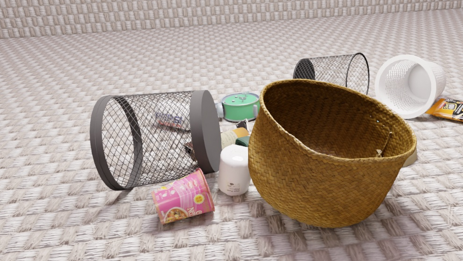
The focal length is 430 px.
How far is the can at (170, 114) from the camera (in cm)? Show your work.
Edges: (154, 114), (189, 114)
Physical span ~ 10.5 cm
Span in pixels = 189 - 154 = 35 px
Distance from the camera = focal length * physical span / span in pixels = 430 * 10.5 / 35 = 129.0 cm
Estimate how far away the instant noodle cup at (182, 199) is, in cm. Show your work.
Edges: (155, 205), (209, 188)
Physical span ~ 11.7 cm
Span in pixels = sqrt((209 - 155)**2 + (205 - 188)**2) = 57 px
Distance from the camera = focal length * physical span / span in pixels = 430 * 11.7 / 57 = 88.3 cm
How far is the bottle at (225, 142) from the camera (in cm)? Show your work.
Edges: (187, 152), (249, 133)
Physical span ~ 16.7 cm
Span in pixels = sqrt((249 - 187)**2 + (152 - 133)**2) = 65 px
Distance from the camera = focal length * physical span / span in pixels = 430 * 16.7 / 65 = 110.5 cm
